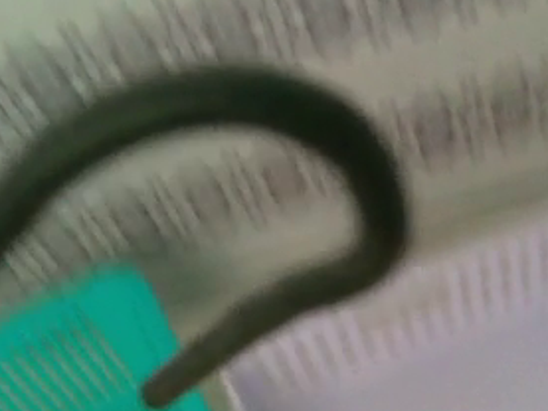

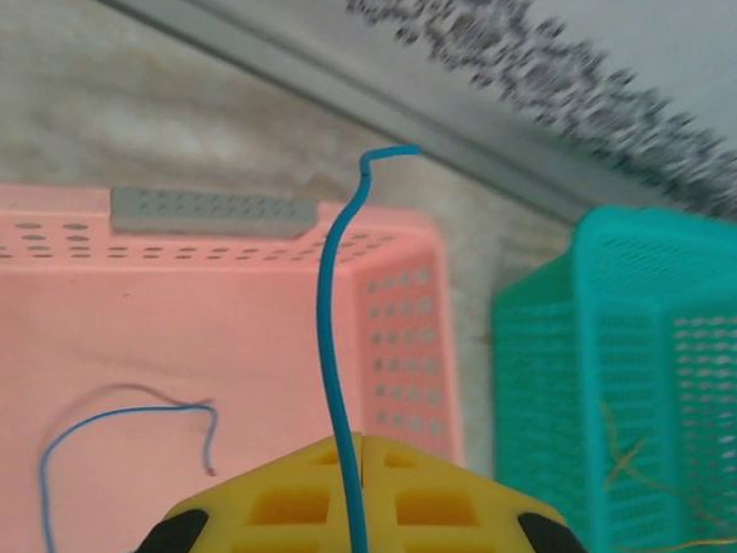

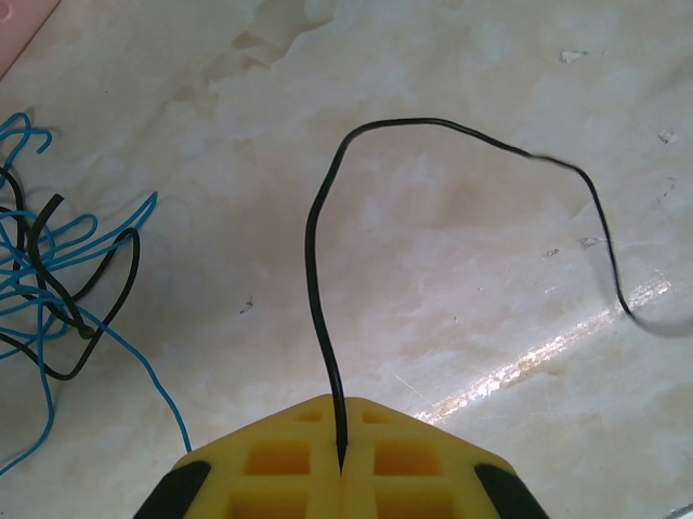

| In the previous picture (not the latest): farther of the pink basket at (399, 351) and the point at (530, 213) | point at (530, 213) |
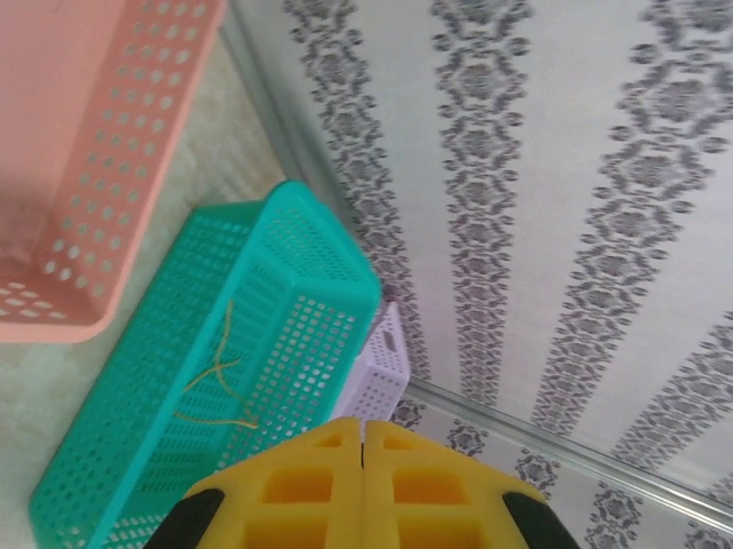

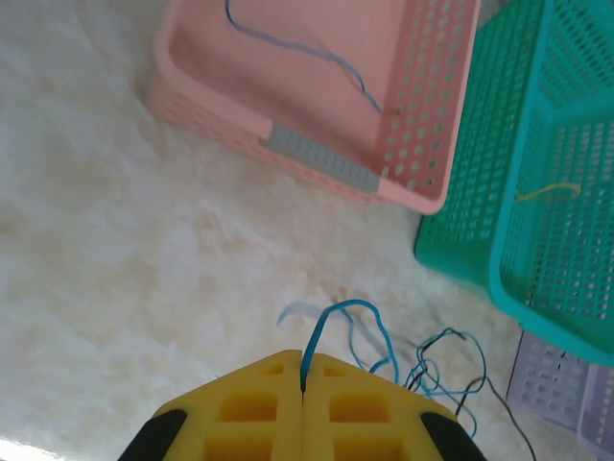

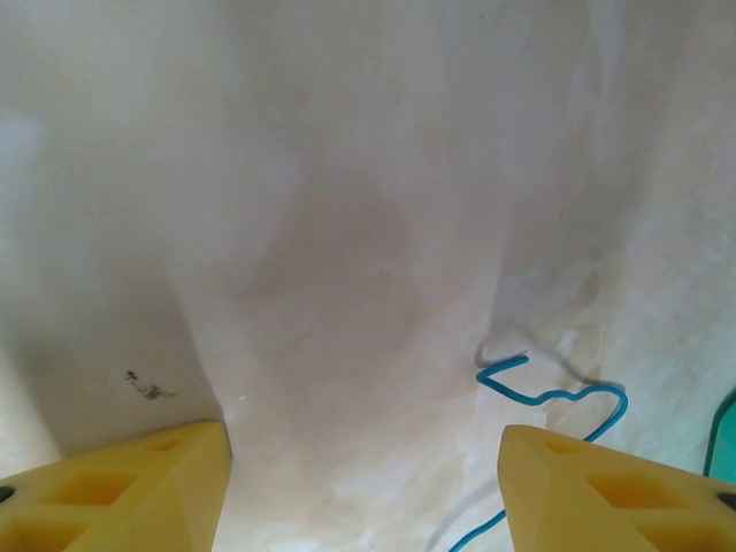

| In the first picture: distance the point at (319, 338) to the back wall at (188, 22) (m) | 0.216 |
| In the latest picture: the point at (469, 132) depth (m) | 0.078 |
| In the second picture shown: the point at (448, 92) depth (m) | 0.345 |
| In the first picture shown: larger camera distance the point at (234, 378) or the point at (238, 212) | point at (238, 212) |
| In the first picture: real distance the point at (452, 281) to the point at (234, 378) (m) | 0.157 |
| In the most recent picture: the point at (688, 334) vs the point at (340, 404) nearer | point at (340, 404) |
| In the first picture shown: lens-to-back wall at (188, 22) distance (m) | 0.494 |
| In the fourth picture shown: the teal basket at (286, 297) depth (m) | 0.553 |
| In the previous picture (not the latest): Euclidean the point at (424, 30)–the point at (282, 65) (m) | 0.142 |
